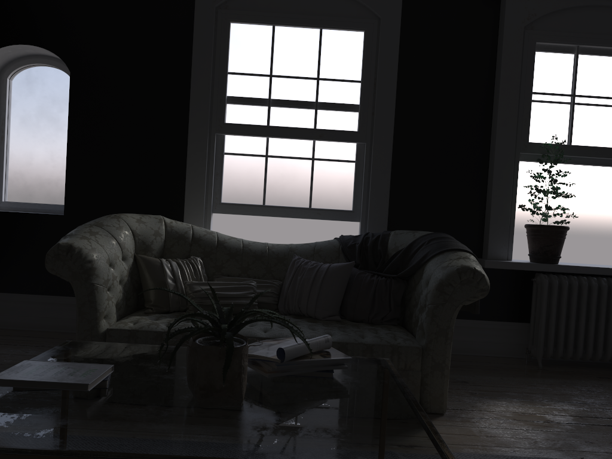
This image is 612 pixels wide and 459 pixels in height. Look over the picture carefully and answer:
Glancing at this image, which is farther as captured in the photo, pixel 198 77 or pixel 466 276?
pixel 198 77

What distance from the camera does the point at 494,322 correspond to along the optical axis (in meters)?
4.99

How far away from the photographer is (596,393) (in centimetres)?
398

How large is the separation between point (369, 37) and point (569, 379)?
133 inches

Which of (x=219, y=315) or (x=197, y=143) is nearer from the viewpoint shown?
(x=219, y=315)

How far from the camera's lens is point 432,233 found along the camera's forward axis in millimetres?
3948

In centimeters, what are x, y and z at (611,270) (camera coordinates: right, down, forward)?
(271, 27, 469)

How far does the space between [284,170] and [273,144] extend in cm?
26

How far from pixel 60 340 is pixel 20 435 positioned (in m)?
3.52

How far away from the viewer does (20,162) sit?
5208mm

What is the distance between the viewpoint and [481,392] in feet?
12.6

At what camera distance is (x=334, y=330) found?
350cm

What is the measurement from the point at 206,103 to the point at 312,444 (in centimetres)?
388

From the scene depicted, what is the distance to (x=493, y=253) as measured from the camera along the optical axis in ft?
15.8

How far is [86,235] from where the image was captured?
3.51m

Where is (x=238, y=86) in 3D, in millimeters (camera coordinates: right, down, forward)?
(-614, -1386, 4797)

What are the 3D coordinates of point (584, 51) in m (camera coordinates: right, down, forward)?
(2.54, -1.72, 4.84)

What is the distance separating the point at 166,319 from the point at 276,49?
2.67 metres

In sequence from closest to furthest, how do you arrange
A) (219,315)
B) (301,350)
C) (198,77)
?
(219,315) < (301,350) < (198,77)

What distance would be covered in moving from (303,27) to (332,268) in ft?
7.54

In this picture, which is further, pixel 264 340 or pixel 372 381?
pixel 264 340

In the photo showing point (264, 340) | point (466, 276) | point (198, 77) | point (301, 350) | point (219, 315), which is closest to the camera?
point (219, 315)

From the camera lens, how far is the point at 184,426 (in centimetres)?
148
